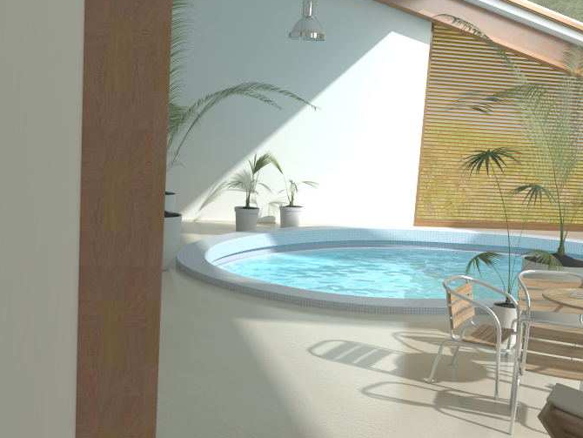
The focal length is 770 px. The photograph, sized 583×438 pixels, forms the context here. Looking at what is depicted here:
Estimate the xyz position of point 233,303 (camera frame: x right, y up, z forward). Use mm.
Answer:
(-569, -829, 7542)

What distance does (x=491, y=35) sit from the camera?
13749 millimetres

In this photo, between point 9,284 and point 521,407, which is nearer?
point 9,284

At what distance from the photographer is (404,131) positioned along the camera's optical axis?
14.0 m

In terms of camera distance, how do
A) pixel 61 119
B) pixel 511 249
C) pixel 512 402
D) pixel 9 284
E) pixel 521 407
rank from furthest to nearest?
pixel 511 249, pixel 521 407, pixel 512 402, pixel 61 119, pixel 9 284

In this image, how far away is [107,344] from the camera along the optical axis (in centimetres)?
284

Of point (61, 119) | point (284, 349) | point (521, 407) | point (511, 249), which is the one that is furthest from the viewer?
point (511, 249)

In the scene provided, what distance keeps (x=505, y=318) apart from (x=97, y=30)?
16.3 ft

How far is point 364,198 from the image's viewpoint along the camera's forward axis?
45.8ft

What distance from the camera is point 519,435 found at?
469cm

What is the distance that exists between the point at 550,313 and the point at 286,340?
2566 millimetres

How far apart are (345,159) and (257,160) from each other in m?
1.61

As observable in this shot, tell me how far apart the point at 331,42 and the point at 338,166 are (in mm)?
2144

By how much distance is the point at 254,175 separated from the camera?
13416 millimetres

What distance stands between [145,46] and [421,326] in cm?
501

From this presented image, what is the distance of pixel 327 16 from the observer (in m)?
13.3

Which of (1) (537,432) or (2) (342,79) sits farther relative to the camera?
(2) (342,79)

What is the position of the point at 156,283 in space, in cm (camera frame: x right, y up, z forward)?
(-50, -24, 285)

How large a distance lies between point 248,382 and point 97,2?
128 inches

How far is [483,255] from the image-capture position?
268 inches

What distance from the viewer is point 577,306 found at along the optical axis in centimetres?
509

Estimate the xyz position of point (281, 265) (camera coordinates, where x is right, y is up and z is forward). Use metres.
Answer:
(-0.15, -0.67, 11.12)
